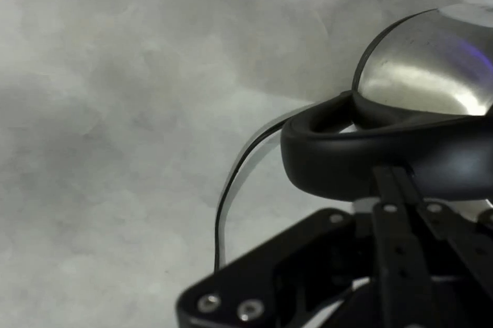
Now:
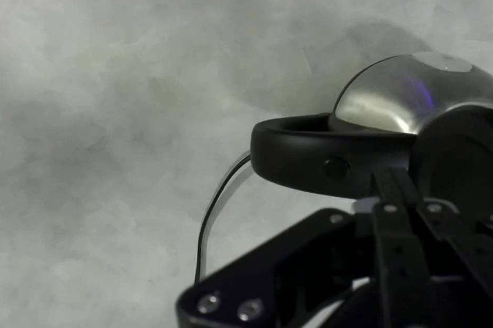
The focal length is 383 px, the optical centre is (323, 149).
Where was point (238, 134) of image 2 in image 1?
[251, 110]
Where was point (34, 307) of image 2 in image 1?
[46, 306]
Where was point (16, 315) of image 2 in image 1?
[28, 315]
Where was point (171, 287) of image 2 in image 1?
[189, 276]
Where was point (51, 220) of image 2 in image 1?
[53, 215]
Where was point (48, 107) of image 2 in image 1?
[33, 93]
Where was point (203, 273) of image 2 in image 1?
[223, 261]
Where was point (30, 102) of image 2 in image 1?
[11, 89]
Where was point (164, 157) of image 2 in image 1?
[169, 140]
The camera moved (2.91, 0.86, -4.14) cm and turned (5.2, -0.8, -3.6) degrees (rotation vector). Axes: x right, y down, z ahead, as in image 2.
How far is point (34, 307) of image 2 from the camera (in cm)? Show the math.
Match in image 1: (46, 306)
Lens distortion: small
Corrected for the turn = (46, 306) rotated by (-5.2, 0.8, 3.6) degrees = (32, 328)
Parallax in y = 328 - 307 = 21 px
Pixels from centre = 328 - 149 = 179 px
Depth = (focal length · move down - pixels from centre · move ahead) / parallax = (383 · 0.86 - 179 · (-4.14)) / 21 = (329.38 - (-741.06)) / 21 = 1070.44 / 21 = 51.0 cm
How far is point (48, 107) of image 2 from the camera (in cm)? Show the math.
Match in image 1: (33, 93)
Lens distortion: small
Corrected for the turn = (33, 93) rotated by (-5.2, 0.8, 3.6) degrees = (47, 111)
Parallax in y = 111 - 107 = 4 px, too small to triangulate
Depth by eye ≈ 44.8 cm
